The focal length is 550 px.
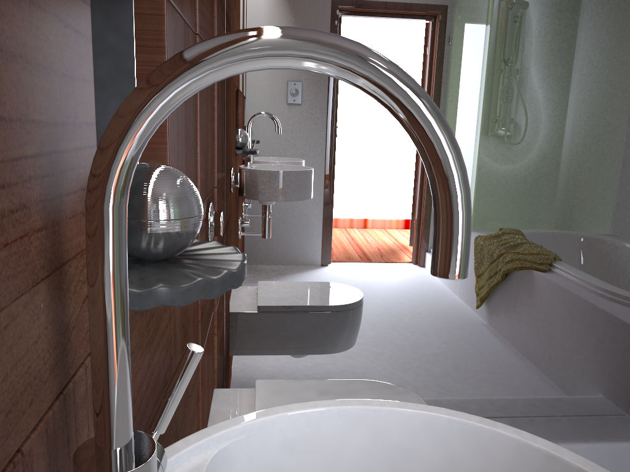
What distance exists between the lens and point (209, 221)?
1.17m

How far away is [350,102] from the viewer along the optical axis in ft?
5.38

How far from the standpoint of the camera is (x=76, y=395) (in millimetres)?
365

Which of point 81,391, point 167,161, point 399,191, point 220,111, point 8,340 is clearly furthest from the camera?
point 399,191

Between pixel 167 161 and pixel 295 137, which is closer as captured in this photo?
pixel 167 161

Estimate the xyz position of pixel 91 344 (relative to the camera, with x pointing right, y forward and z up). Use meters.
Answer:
(-0.11, 0.27, -0.05)

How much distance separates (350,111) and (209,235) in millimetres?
686

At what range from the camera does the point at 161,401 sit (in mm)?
328

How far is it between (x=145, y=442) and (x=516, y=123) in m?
1.65

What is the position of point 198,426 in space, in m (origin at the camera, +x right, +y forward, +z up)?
(-0.24, 1.13, -0.40)

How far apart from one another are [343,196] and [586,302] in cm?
92

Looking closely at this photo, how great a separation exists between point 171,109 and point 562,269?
1.81m

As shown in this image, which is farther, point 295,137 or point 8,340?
point 295,137

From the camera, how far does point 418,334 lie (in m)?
1.82

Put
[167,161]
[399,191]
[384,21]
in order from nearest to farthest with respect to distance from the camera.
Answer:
[167,161] → [384,21] → [399,191]

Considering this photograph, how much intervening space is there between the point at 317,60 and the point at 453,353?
5.68 ft

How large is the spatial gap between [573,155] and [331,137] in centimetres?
78

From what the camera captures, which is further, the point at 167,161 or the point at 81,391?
the point at 167,161

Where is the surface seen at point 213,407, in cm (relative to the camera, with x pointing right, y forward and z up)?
(-26, 137, -43)

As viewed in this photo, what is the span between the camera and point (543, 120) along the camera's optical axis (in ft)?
5.60

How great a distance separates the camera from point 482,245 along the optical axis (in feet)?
5.82

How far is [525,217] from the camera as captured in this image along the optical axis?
69.6 inches

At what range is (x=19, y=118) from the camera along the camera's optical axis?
0.90ft
